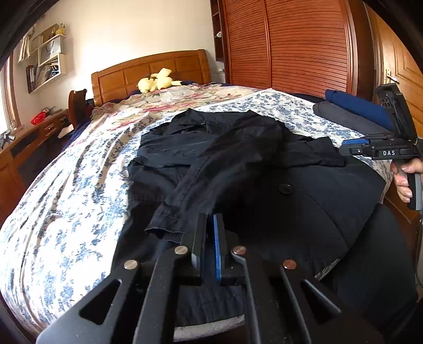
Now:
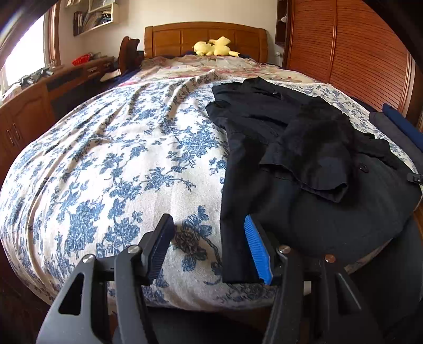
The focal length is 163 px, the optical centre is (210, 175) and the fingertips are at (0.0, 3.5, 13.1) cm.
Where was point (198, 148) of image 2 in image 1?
[110, 219]
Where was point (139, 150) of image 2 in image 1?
[76, 225]
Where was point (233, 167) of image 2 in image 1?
[120, 240]
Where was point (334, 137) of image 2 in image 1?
[235, 163]
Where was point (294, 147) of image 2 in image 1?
[180, 200]
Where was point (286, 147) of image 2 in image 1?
[170, 204]
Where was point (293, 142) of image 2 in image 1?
[180, 195]
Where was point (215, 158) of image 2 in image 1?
[117, 229]
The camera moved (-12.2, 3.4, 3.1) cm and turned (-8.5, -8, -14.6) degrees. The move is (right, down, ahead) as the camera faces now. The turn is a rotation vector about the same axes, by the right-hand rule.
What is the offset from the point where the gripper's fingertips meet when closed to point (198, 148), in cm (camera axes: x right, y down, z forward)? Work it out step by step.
Match in image 1: (110, 219)
Lens distortion: too large to triangulate
Depth: about 21.8 cm
Right of the camera = (x - centre x) * depth / focal length = (198 - 210) * 21.8 / 163 = -1.6 cm
Down from the camera = (y - centre y) * depth / focal length = (148 - 175) * 21.8 / 163 = -3.6 cm
From the fingertips = (right, down, depth) - fingertips = (-1.6, -3.6, 21.8) - (0.0, 3.5, 13.1) = (-1.6, -7.1, 8.7) cm
Would the fingertips close on that exact spot? no
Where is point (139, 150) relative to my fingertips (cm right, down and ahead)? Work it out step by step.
Match in image 1: (76, 225)
Lens distortion: too large to triangulate
Depth: about 22.2 cm
Right of the camera: about -10.5 cm
Down from the camera: about -3.7 cm
From the fingertips = (right, down, depth) - fingertips = (-10.5, -3.7, 22.2) - (0.0, 3.5, 13.1) = (-10.5, -7.2, 9.1) cm
Would the fingertips close on that exact spot? no
